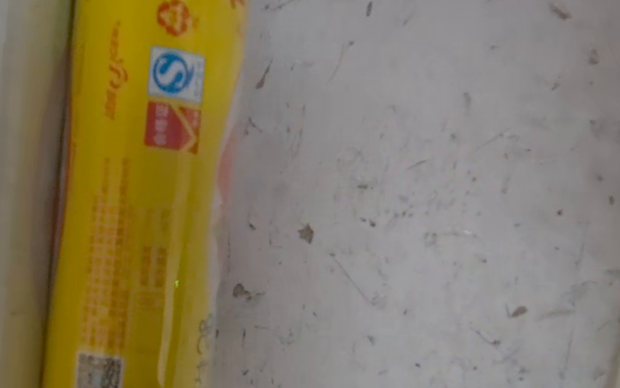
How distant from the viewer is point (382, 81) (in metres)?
0.16

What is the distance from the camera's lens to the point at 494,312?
164 mm

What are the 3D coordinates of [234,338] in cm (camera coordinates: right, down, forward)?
(-2.2, 3.8, 14.4)

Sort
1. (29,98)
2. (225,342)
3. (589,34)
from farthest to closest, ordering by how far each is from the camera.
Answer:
1. (589,34)
2. (225,342)
3. (29,98)

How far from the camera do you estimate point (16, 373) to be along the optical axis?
0.10 meters

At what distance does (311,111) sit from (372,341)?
6.3 cm

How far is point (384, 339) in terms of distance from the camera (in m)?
0.15

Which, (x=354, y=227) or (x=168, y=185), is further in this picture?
(x=354, y=227)

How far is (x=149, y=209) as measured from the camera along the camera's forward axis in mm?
104

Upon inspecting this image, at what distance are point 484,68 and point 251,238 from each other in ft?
0.26

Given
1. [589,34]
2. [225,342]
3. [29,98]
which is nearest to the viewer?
[29,98]

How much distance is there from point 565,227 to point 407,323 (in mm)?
52

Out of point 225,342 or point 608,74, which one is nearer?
point 225,342

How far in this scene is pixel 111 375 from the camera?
9.8cm

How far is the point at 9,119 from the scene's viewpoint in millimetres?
96

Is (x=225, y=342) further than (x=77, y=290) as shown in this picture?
Yes

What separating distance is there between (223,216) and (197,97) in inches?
0.99

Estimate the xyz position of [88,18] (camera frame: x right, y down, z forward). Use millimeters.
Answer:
(-47, -35, 108)

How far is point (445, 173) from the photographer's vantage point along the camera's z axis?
16.3cm

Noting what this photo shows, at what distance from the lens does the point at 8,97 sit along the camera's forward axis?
0.10 meters

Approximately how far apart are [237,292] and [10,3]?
8.6 centimetres

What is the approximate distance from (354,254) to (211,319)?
5.3 centimetres

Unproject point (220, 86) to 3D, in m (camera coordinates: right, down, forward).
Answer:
(-0.020, -0.021, 0.114)
